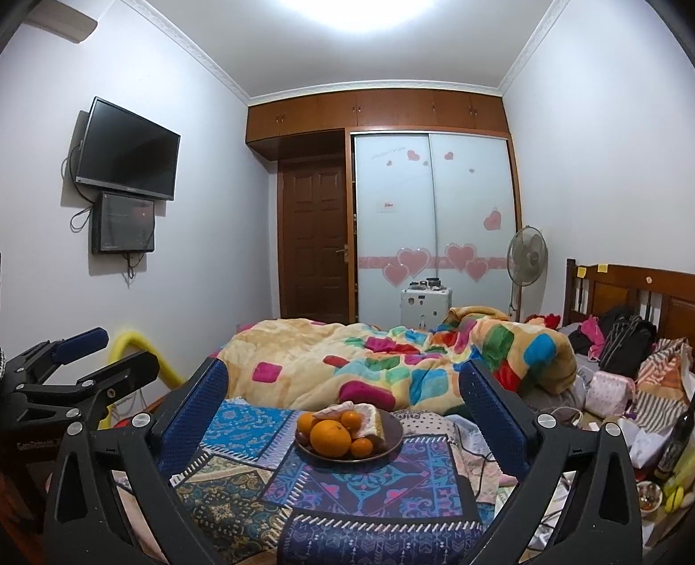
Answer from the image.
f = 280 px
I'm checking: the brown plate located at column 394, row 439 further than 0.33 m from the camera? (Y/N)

Y

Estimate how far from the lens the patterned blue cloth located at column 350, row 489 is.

~0.31 m

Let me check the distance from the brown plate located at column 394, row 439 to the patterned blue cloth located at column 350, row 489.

~0.13 m

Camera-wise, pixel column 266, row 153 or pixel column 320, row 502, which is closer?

pixel column 320, row 502

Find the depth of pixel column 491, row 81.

~1.81 m

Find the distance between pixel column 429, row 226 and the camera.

~2.25 m

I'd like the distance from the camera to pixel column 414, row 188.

~2.24 m

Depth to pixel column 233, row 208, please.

~2.26 m

